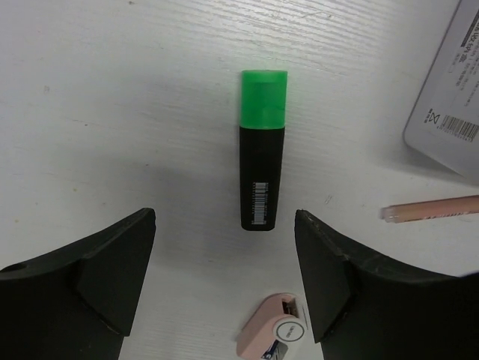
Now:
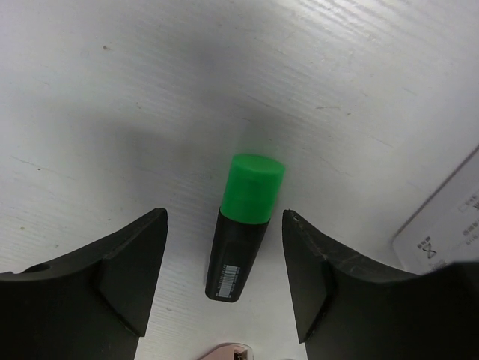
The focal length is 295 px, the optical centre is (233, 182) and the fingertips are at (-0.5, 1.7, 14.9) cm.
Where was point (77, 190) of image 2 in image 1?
[119, 140]
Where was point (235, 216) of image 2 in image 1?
[254, 124]
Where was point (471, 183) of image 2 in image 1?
[452, 48]
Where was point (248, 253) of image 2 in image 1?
[273, 162]
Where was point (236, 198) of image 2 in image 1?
[252, 107]
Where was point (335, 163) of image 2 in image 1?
[331, 66]
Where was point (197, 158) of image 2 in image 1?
[213, 85]
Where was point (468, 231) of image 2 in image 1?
[460, 81]
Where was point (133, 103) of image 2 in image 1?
[157, 44]
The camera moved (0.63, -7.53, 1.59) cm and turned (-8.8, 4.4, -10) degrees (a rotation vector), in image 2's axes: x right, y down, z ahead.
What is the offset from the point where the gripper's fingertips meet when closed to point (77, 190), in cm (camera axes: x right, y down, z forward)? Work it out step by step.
Match in image 1: (119, 140)
Lens distortion: small
Corrected for the turn = (119, 140) rotated by (8.8, -4.4, 10) degrees = (101, 67)
Disparity in y = 67 - 190 = -123 px
Pixels from centre = 67 - 182 = -115 px
Depth = (focal length * move down - pixels from centre * move ahead) / disparity = (295 * (-7.53) - (-115) * 1.59) / (-123) = (-2221.35 - (-182.85)) / (-123) = -2038.5 / (-123) = 16.6 cm
Right of the camera = (x - centre x) * depth / focal length = (77 - 233) * 16.6 / 295 = -8.8 cm
Down from the camera = (y - centre y) * depth / focal length = (190 - 182) * 16.6 / 295 = 0.5 cm
Offset = (right, down, depth) - fingertips = (-8.8, 0.5, 16.6) - (-0.5, 1.7, 14.9) = (-8.3, -1.2, 1.7) cm
Between the fingers? no
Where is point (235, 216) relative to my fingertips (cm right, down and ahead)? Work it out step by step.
Match in image 1: (254, 124)
Lens distortion: small
Corrected for the turn = (254, 124) rotated by (8.8, -4.4, 10) degrees = (246, 78)
Disparity in y = 78 - 216 = -138 px
Pixels from centre = 78 - 182 = -104 px
Depth = (focal length * move down - pixels from centre * move ahead) / disparity = (295 * (-7.53) - (-104) * 1.59) / (-138) = (-2221.35 - (-165.36)) / (-138) = -2055.99 / (-138) = 14.9 cm
Right of the camera = (x - centre x) * depth / focal length = (235 - 233) * 14.9 / 295 = 0.1 cm
Down from the camera = (y - centre y) * depth / focal length = (216 - 182) * 14.9 / 295 = 1.7 cm
Offset = (right, down, depth) - fingertips = (0.1, 1.7, 14.9) - (-0.5, 1.7, 14.9) = (0.6, 0.0, 0.0) cm
Between the fingers? yes
